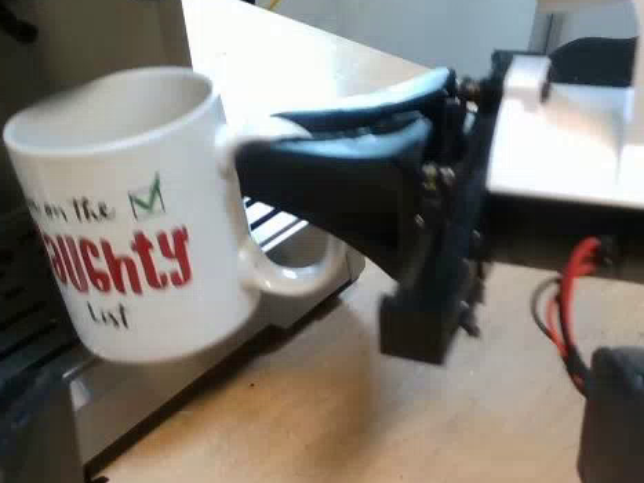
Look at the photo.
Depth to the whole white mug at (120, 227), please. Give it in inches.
Roughly 11.0 in
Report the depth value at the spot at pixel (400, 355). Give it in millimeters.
Roughly 236 mm
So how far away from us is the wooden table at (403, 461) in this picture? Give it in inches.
Roughly 15.3 in
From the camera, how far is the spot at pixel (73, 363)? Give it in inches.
Roughly 13.6 in
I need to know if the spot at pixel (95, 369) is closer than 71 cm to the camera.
Yes
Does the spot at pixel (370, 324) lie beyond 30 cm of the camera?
Yes
